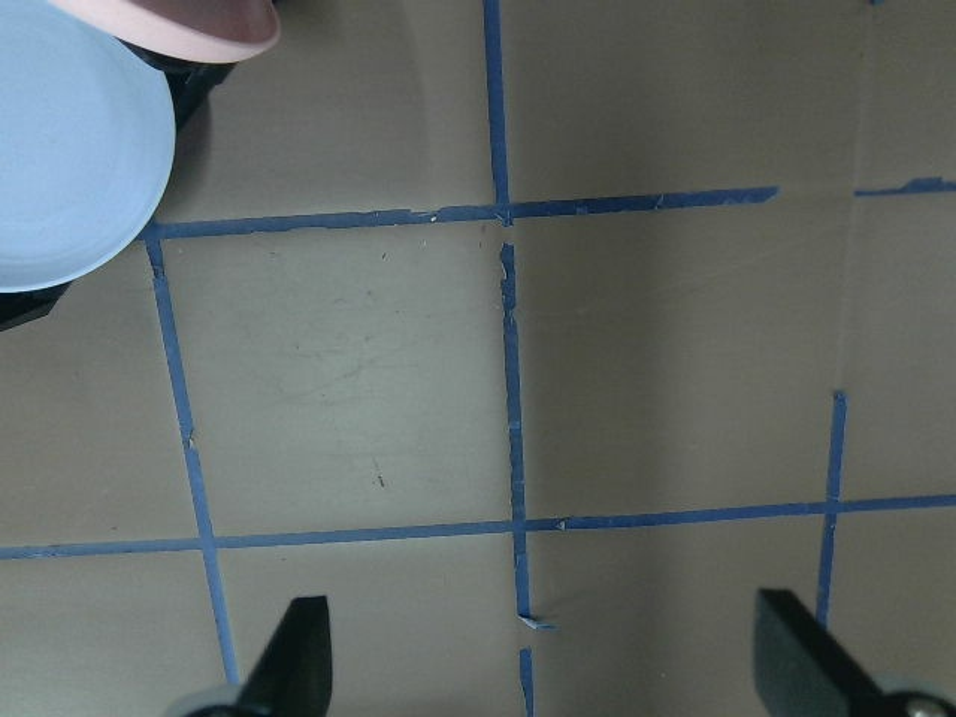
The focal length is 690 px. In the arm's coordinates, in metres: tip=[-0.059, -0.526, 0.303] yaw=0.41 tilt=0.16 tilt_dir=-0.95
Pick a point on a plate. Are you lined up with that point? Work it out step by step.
Plate: pixel (87, 126)
Spot straight below the gripper: (486, 322)
Gap right in the image ≈ -0.232 m
Gap up in the image ≈ 0.129 m
Image right, in the arm's axes = (cos(yaw), sin(yaw)) = (cos(0.41), sin(0.41)) = (0.917, 0.399)
Image up, in the arm's axes = (-sin(yaw), cos(yaw)) = (-0.399, 0.917)
Move = gap right * image right + gap up * image up = -0.232 * (0.917, 0.399) + 0.129 * (-0.399, 0.917) = (-0.264, 0.026) m
New position = tip + move = (-0.059, -0.526) + (-0.264, 0.026) = (-0.323, -0.500) m
Distance to move = sqrt((-0.264)^2 + 0.026^2) = 0.265 m
Lined up (within 0.02 m)? 0.265 >= 0.02, so no
